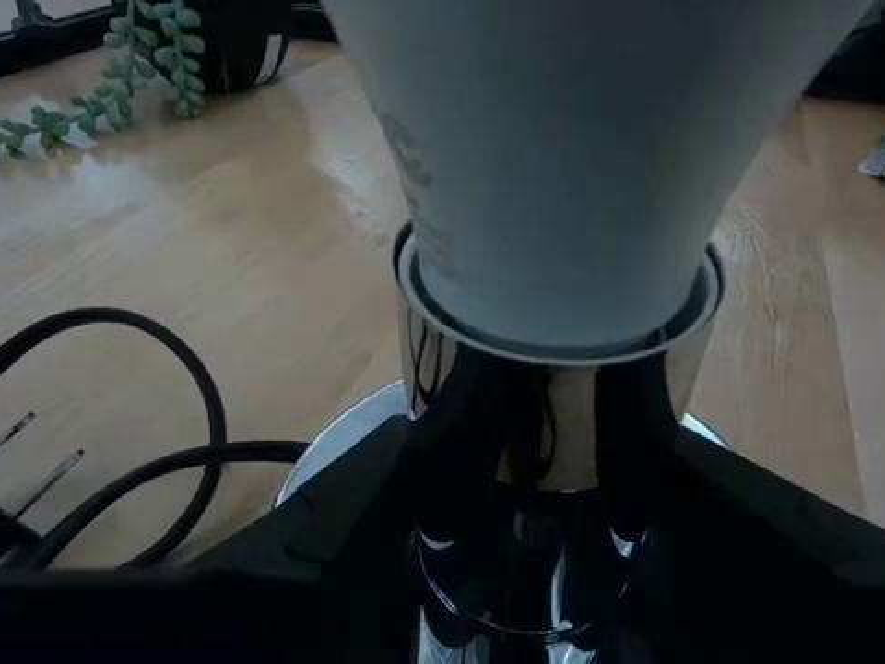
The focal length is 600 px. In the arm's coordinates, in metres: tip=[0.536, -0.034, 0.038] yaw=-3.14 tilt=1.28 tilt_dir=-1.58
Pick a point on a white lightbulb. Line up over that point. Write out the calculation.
White lightbulb: pixel (581, 113)
Spot straight below the gripper: (509, 560)
Error right in the image ≈ -0.005 m, after correcting for the viewing angle (in raw pixels, the point is right of the landing spot)
Error up in the image ≈ -0.028 m, after correcting for the viewing angle (in raw pixels, the point is above the landing spot)
Image right, in the arm's axes = (cos(yaw), sin(yaw)) = (cos(-3.14), sin(-3.14)) = (-1.000, -0.002)
Image up, in the arm's axes = (-sin(yaw), cos(yaw)) = (0.002, -1.000)
Move = error right · image right + error up · image up = -0.005 · (-1.000, -0.002) + (-0.028) · (0.002, -1.000) = (0.005, 0.028) m
Target = tip + move = (0.536, -0.034) + (0.005, 0.028) = (0.541, -0.006) m
Distance to move = √(0.005² + 0.028²) = 0.028 m
Lined up already (within 0.02 m)? 0.028 ≥ 0.02, so no
